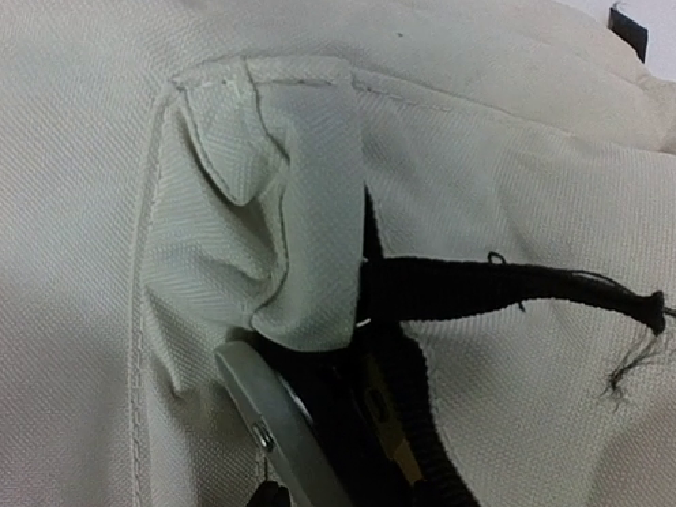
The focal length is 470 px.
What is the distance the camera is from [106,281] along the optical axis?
9.8 cm

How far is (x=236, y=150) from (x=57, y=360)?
0.215 ft

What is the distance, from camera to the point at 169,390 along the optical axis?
10.4 centimetres

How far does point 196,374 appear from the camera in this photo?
0.342ft

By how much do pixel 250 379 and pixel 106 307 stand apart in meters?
0.040

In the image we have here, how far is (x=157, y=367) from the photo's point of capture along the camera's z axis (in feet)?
0.339

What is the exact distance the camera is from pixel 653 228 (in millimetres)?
103

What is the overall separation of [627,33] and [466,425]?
0.221m

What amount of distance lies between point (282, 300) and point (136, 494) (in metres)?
0.067

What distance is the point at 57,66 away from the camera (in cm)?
8.3

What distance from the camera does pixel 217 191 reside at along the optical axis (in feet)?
0.278

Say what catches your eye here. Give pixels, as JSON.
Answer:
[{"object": "frayed black strap", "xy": [529, 292]}]

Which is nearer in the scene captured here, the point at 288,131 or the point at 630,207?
the point at 288,131

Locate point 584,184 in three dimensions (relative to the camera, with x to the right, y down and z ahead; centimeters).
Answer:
(6.6, -1.9, 11.3)

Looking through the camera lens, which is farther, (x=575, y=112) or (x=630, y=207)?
(x=575, y=112)

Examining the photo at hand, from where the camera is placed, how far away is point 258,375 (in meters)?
0.088

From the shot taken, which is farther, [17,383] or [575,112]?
[575,112]

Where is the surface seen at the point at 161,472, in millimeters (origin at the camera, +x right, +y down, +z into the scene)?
(-43, 53, 100)
